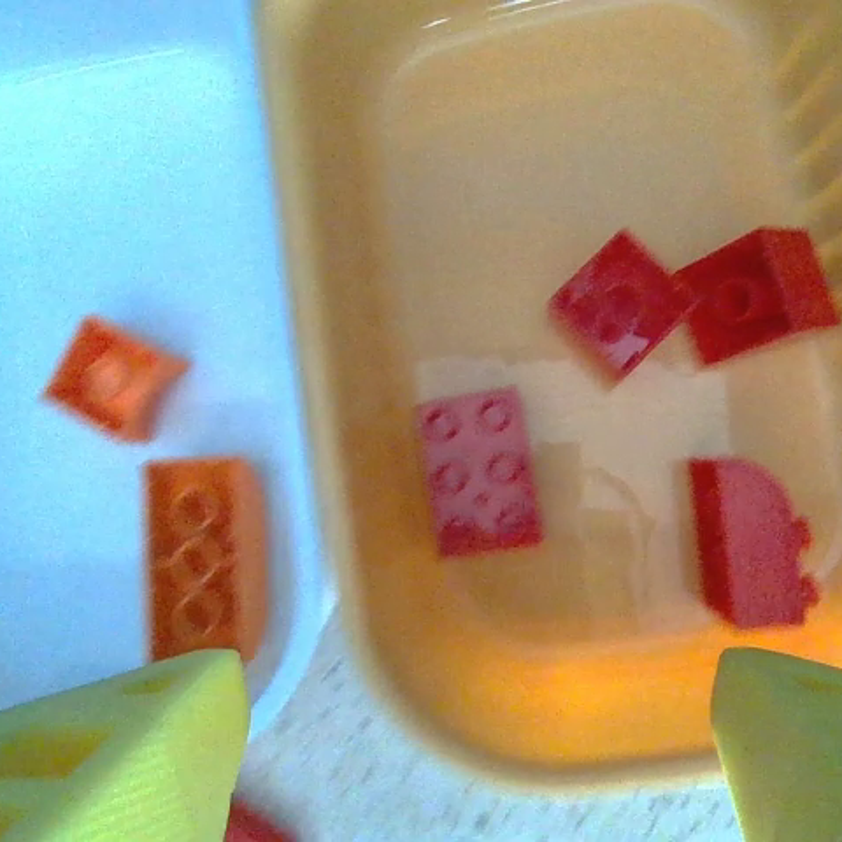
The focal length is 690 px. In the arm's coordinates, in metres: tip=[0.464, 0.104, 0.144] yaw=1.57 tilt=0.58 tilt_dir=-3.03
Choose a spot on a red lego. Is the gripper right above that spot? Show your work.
Red lego: pixel (474, 434)
Where the gripper would land: (506, 582)
Offset right in the picture ≈ -0.008 m
Offset up in the picture ≈ 0.046 m
Picture right, in the arm's axes = (cos(yaw), sin(yaw)) = (cos(1.57), sin(1.57)) = (0.001, 1.000)
Picture up, in the arm's axes = (-sin(yaw), cos(yaw)) = (-1.000, 0.001)
Move = offset right × picture right + offset up × picture up = -0.008 × (0.001, 1.000) + 0.046 × (-1.000, 0.001) = (-0.046, -0.008) m
Goal = tip + move = (0.464, 0.104) + (-0.046, -0.008) = (0.418, 0.096) m
Distance to move = √((-0.046)² + (-0.008)²) = 0.047 m
Lined up (within 0.02 m)? 0.047 ≥ 0.02, so no
